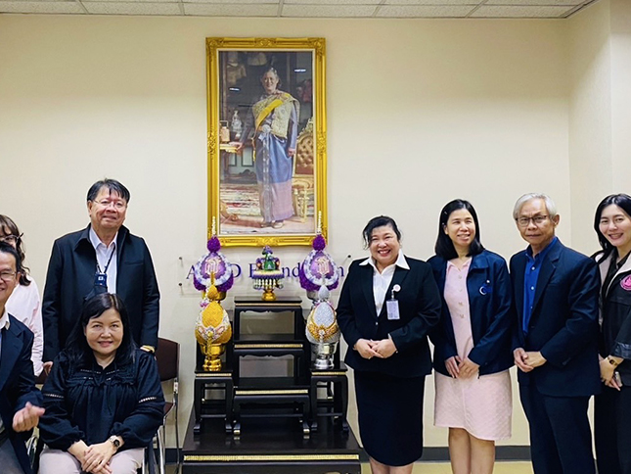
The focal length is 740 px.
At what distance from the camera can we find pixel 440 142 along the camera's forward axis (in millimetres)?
4686

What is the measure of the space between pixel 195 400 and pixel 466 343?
1495mm

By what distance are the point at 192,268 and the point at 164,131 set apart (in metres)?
0.92

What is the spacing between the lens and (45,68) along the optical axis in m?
4.57

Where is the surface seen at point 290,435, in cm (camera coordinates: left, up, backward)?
(13, -104, -388)

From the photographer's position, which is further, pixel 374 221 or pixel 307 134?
pixel 307 134

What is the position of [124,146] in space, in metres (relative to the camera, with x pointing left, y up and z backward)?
(1.18, 0.56, -4.60)

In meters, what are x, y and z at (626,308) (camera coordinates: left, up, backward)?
(-1.30, -0.30, -3.03)

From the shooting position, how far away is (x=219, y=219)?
182 inches

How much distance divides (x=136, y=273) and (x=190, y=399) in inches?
62.7

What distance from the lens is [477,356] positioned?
3.45m

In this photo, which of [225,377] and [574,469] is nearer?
[574,469]

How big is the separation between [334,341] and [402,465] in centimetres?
81

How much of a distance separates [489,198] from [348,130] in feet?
3.30

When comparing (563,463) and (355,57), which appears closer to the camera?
(563,463)

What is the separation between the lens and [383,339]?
11.4ft

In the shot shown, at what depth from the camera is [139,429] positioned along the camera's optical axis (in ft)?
9.68

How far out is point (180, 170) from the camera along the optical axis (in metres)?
4.62

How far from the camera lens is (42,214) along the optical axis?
4.59 m

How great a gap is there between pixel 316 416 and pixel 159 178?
5.75ft

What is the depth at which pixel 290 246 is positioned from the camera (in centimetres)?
463
